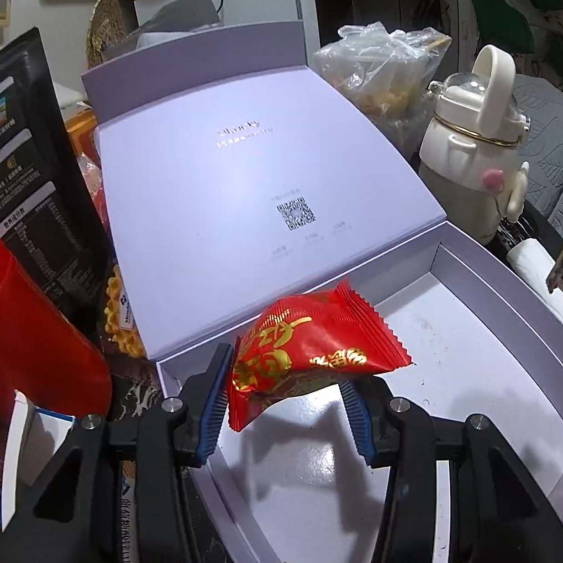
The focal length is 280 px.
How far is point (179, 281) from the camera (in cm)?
14.8
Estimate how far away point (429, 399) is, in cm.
15.2
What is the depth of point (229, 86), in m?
0.210
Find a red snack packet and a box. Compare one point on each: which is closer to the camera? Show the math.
Red snack packet: at (313, 341), depth ≈ 8.6 cm
Box: at (201, 232), depth ≈ 15.9 cm
Comparison: 8.6 < 15.9
Closer to the camera: red snack packet
